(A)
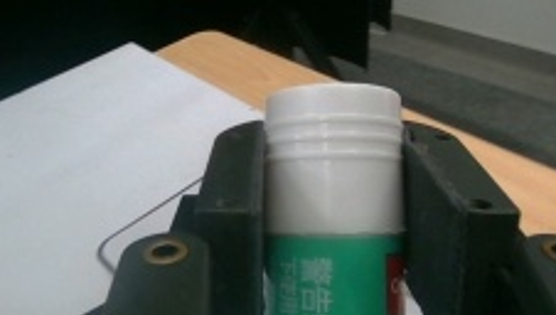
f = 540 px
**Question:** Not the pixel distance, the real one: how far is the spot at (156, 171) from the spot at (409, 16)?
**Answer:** ~168 cm

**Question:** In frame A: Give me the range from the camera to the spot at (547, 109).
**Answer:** ~147 cm

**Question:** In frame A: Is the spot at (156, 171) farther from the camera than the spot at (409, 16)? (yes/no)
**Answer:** no

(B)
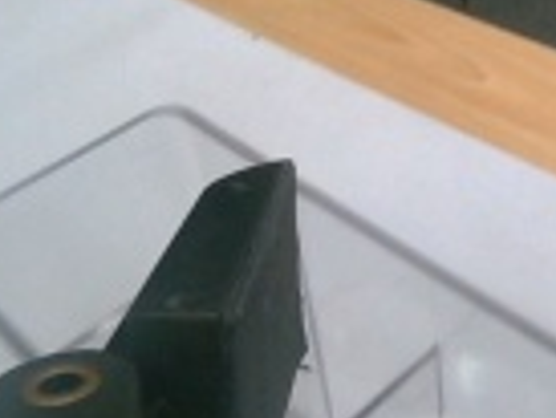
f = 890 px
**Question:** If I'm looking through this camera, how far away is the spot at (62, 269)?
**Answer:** ~20 cm

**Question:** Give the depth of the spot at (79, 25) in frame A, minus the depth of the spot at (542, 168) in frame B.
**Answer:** 65 cm

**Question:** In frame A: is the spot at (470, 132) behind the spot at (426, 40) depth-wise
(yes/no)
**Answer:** no

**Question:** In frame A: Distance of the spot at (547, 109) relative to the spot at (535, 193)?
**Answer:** ~126 cm

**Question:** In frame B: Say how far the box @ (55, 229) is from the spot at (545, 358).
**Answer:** ~11 cm

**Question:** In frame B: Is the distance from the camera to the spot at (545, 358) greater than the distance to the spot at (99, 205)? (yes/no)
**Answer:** no

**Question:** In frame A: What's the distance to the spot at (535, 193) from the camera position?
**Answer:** ~36 cm

